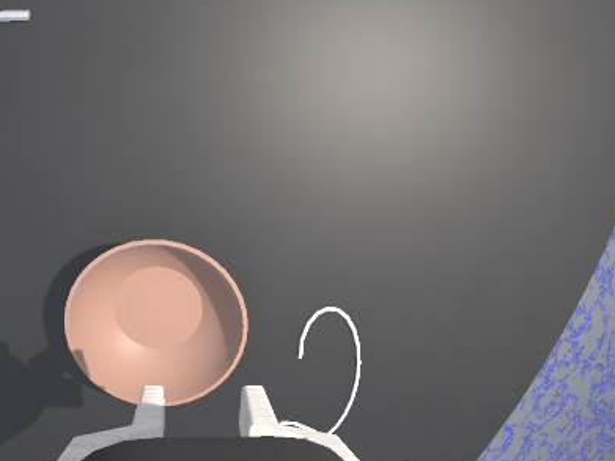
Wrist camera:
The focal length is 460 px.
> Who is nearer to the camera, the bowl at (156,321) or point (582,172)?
The bowl at (156,321)
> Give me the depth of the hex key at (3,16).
9.7 inches
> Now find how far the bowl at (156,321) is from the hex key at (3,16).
9.9 inches
